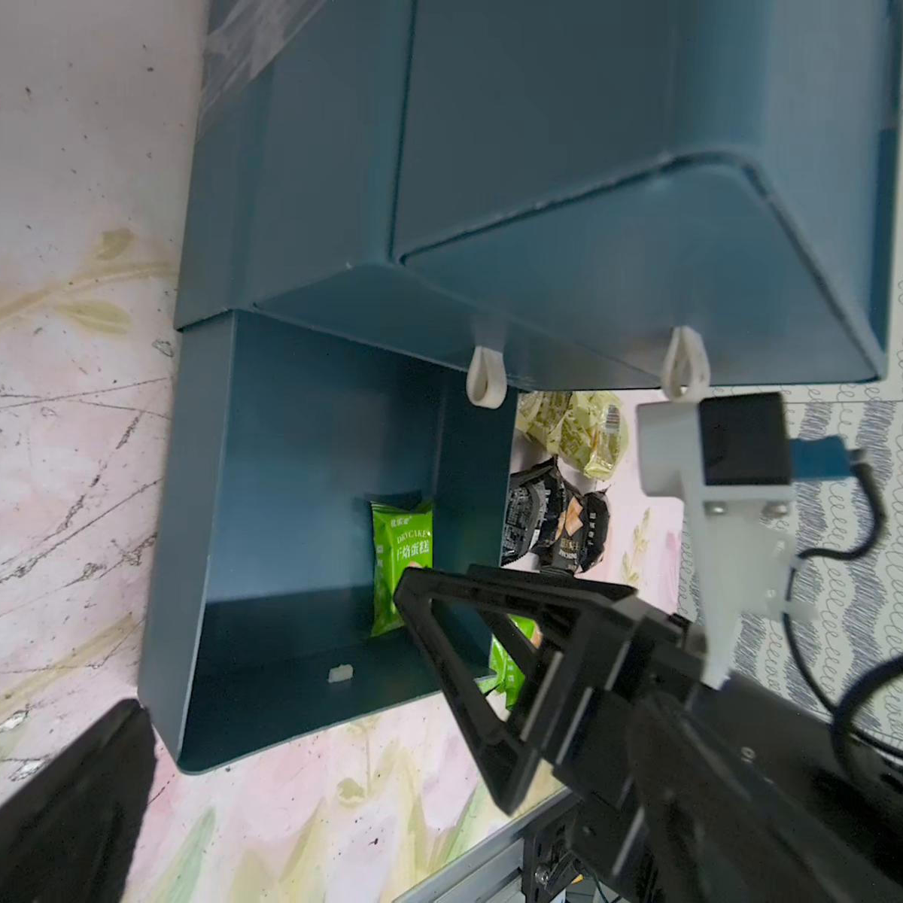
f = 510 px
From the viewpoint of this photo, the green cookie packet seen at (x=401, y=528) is 30.9 cm away.
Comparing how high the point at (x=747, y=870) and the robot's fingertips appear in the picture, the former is lower.
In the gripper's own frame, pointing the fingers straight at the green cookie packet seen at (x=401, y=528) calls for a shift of 0.4 cm right and 9.6 cm down.
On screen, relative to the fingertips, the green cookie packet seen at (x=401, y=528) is higher.
